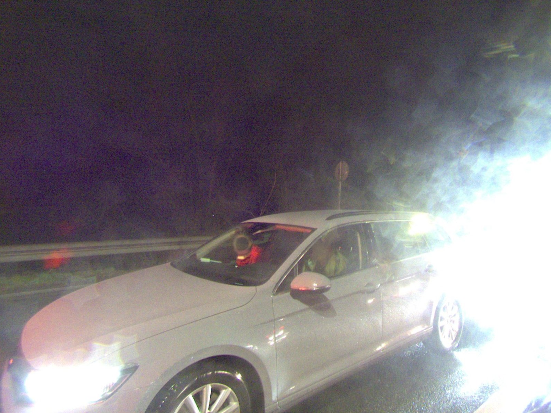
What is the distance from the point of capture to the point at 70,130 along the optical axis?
14114 millimetres

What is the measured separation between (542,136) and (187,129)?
3715 centimetres

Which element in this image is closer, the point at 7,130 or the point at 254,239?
the point at 254,239

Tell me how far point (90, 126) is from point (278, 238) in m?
13.8

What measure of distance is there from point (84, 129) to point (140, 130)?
6.99 ft

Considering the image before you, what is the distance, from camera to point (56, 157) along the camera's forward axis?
14294 millimetres

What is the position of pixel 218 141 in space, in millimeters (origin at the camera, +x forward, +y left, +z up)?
(17024, 2824, 3107)

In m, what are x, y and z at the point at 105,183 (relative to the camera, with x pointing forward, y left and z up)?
(13.64, 6.61, 0.84)

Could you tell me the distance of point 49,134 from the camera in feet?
43.7

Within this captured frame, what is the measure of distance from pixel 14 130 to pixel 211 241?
24225mm

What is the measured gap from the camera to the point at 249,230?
3361mm

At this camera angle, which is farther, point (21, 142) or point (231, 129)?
point (21, 142)

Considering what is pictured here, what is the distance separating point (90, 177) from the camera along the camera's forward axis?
15.9 m

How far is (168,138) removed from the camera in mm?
16808

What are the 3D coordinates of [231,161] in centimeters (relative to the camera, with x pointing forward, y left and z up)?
(1914, 244, 239)

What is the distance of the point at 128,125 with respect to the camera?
13157 mm

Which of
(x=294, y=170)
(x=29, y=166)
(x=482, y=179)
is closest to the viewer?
(x=294, y=170)

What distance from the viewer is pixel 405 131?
25.5 metres

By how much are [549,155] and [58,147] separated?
41.0 metres

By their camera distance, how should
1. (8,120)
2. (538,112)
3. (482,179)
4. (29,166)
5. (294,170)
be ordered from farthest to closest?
(29,166), (538,112), (482,179), (8,120), (294,170)

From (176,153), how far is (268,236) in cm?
1540

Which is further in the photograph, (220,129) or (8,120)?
(8,120)

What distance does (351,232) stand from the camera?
309 centimetres
